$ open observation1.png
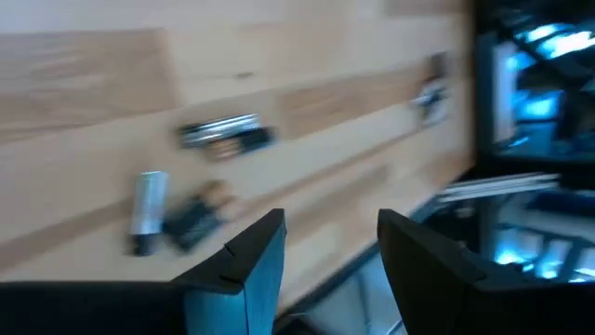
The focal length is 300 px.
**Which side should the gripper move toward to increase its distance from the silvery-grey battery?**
right

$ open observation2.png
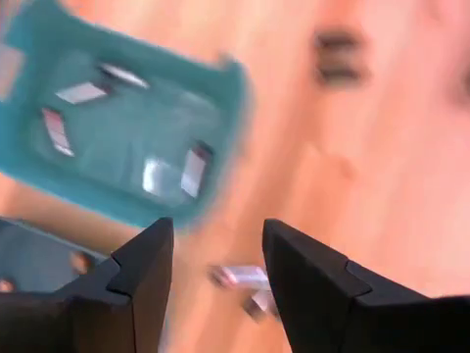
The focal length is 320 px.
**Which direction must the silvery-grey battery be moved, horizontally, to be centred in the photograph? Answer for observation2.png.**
right

